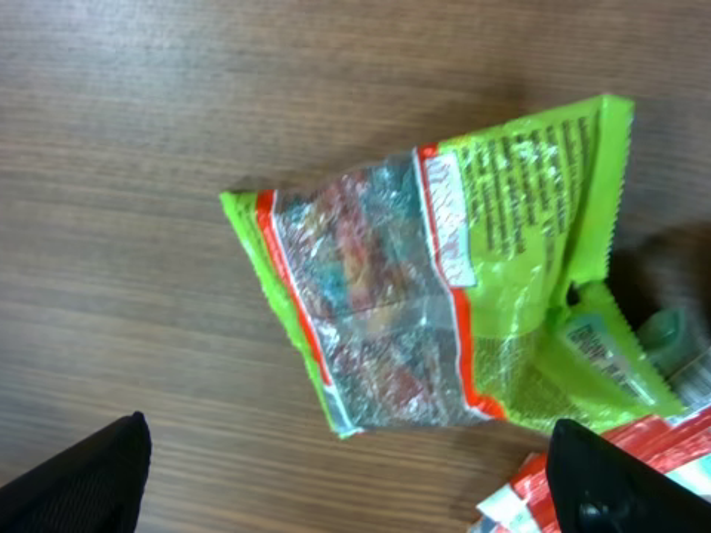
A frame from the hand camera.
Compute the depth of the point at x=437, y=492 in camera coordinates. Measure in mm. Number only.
283
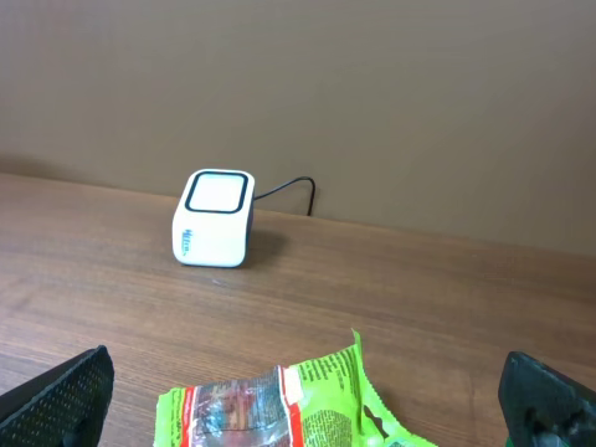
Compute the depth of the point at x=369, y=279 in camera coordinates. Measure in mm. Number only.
485
